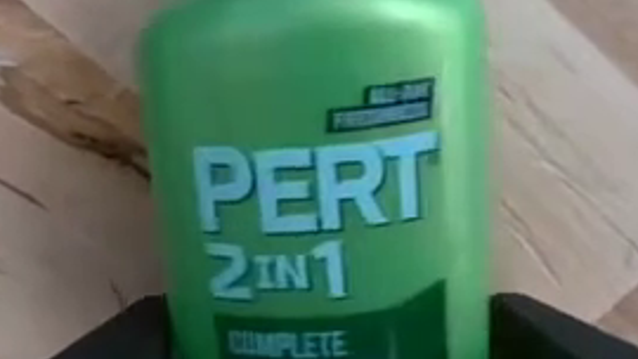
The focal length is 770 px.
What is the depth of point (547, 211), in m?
0.10
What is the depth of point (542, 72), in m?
0.10
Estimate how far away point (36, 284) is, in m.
0.11
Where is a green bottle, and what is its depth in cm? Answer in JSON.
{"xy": [313, 60], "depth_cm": 7.5}
